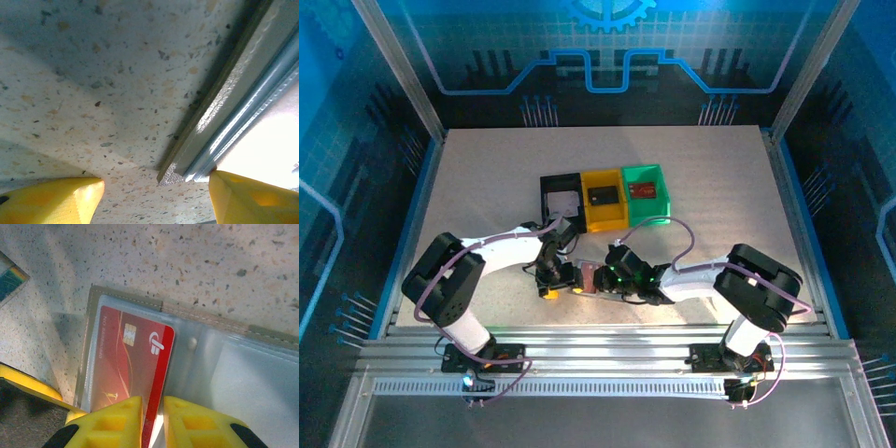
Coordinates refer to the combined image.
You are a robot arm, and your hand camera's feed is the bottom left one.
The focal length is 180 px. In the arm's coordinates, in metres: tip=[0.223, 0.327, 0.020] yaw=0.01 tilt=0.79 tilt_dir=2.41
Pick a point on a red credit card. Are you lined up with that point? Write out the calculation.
Red credit card: pixel (128, 359)
Going straight down, the gripper lands at: (161, 401)
Offset right in the picture ≈ -0.025 m
Offset up in the picture ≈ 0.021 m
Picture right, in the arm's axes = (cos(yaw), sin(yaw)) = (cos(0.01), sin(0.01)) = (1.000, 0.010)
Picture up, in the arm's axes = (-sin(yaw), cos(yaw)) = (-0.010, 1.000)
Move = offset right · picture right + offset up · picture up = -0.025 · (1.000, 0.010) + 0.021 · (-0.010, 1.000) = (-0.025, 0.021) m
Goal = tip + move = (0.223, 0.327) + (-0.025, 0.021) = (0.198, 0.348) m
Length of the move = √((-0.025)² + 0.021²) = 0.033 m
Lined up (within 0.02 m)? 0.033 ≥ 0.02, so no
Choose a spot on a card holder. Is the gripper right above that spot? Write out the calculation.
Card holder: pixel (243, 368)
Going straight down, the gripper lands at: (161, 401)
Offset right in the picture ≈ 0.041 m
Offset up in the picture ≈ 0.021 m
Picture right, in the arm's axes = (cos(yaw), sin(yaw)) = (cos(0.01), sin(0.01)) = (1.000, 0.010)
Picture up, in the arm's axes = (-sin(yaw), cos(yaw)) = (-0.010, 1.000)
Move = offset right · picture right + offset up · picture up = 0.041 · (1.000, 0.010) + 0.021 · (-0.010, 1.000) = (0.041, 0.021) m
Goal = tip + move = (0.223, 0.327) + (0.041, 0.021) = (0.264, 0.348) m
Length of the move = √(0.041² + 0.021²) = 0.046 m
Lined up (within 0.02 m)? 0.046 ≥ 0.02, so no
